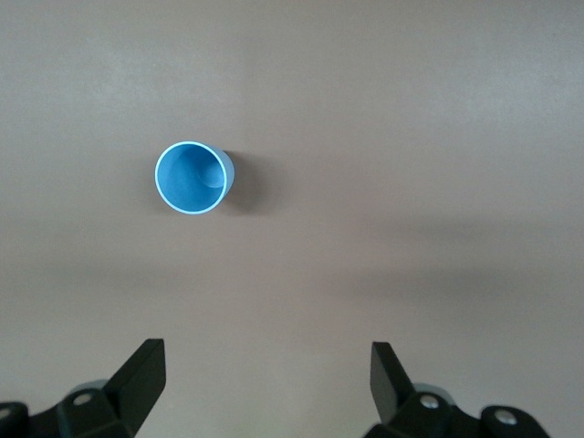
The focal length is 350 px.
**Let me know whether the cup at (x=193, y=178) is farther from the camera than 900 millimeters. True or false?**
false

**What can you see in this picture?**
A blue cup stands on a plain greyish surface, with the two black fingers of my gripper showing at the bottom edge.

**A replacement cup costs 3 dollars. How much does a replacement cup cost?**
3 dollars

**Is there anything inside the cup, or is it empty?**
The cup looks empty.

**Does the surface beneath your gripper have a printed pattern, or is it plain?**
It is plain, with only soft shadows and reflections on it.

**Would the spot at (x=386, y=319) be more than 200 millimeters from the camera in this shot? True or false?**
true

